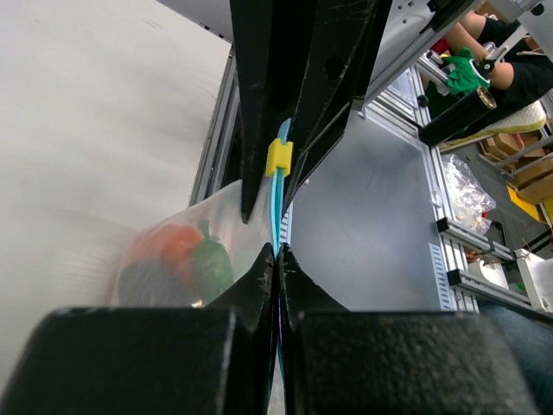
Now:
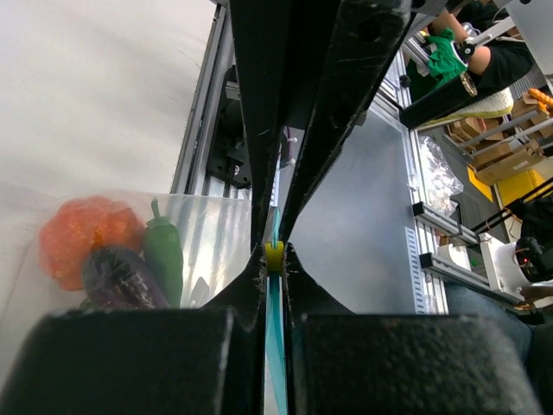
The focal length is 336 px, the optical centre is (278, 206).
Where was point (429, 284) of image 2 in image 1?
[459, 302]
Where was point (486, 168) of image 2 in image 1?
[528, 186]
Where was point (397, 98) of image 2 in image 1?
[415, 118]
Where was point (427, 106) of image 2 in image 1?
[446, 122]
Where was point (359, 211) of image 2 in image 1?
[378, 228]
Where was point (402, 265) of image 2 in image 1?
[427, 283]
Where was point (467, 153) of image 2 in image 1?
[506, 172]
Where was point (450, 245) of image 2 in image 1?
[482, 262]
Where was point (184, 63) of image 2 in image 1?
[201, 96]
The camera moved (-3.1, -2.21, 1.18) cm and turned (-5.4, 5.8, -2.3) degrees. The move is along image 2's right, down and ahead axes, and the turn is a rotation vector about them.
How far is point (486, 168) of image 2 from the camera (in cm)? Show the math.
Same point in image 1: (528, 186)
Lens distortion: small
Without the rotation = (528, 186) rotated by (5.4, -5.8, 2.3) degrees = (482, 165)
Shift in x = 482 − 486 = -4 px, too small to triangulate
Estimated depth ≈ 366.3 cm
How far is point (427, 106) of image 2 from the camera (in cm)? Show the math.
Same point in image 1: (446, 122)
Lens distortion: small
Without the rotation = (446, 122) rotated by (5.4, -5.8, 2.3) degrees = (413, 98)
Shift in x = 413 − 427 = -14 px
Pixels from centre = 413 − 278 = 135 px
Depth = (focal length × move right − pixels from centre × move ahead) ÷ shift = (336 × (-3.1) − 135 × 1.18) ÷ (-14) = (-1041.6 − 159.3) ÷ (-14) = -1200.9 ÷ (-14) = 85.8 cm
